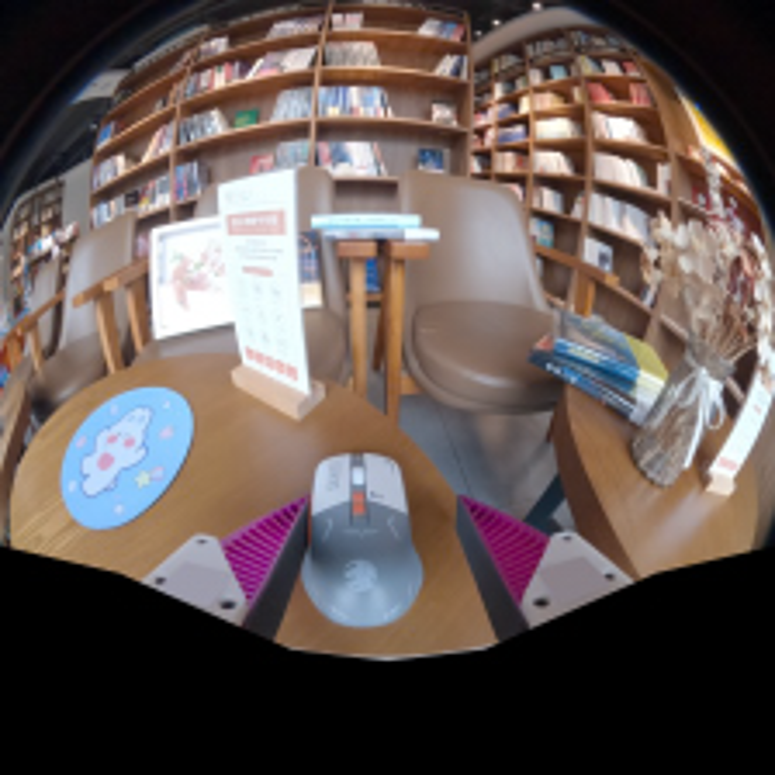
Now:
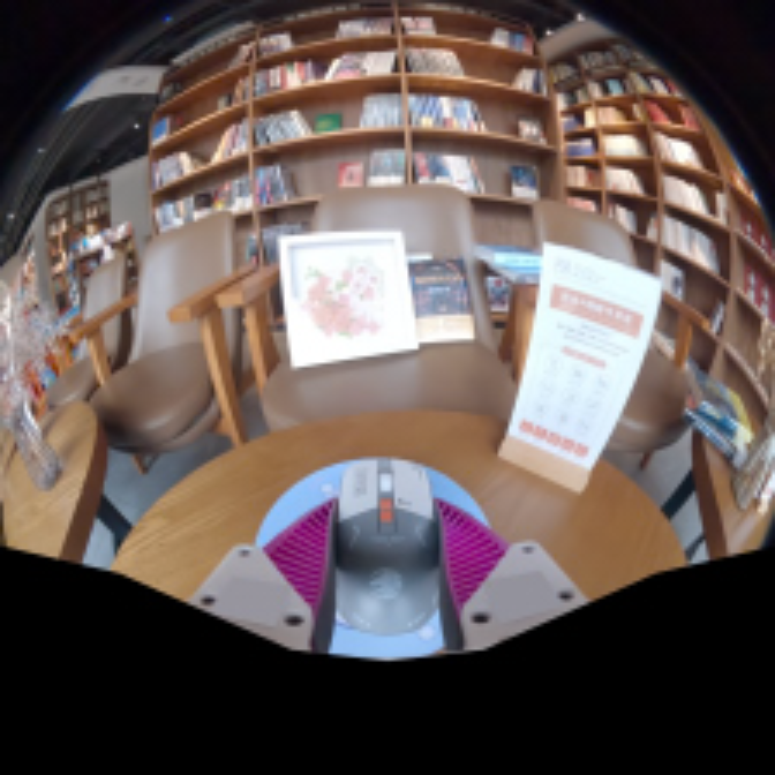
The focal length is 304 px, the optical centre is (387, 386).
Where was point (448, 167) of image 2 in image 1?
[350, 154]
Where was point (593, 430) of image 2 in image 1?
[289, 347]
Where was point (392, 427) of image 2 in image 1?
[172, 367]
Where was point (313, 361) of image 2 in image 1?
[172, 332]
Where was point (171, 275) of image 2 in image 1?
[89, 270]
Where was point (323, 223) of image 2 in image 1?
[201, 211]
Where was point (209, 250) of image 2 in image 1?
[116, 246]
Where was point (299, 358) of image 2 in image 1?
[161, 330]
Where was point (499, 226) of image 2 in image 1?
hidden
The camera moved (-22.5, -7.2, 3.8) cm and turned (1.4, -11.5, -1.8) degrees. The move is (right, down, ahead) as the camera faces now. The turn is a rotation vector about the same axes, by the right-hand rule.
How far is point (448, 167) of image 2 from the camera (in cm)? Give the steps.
Same point in image 1: (350, 154)
Lens distortion: too large to triangulate
Depth ≈ 126.7 cm
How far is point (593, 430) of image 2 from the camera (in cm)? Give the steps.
Same point in image 1: (289, 347)
Lens distortion: too large to triangulate
Depth ≈ 23.3 cm
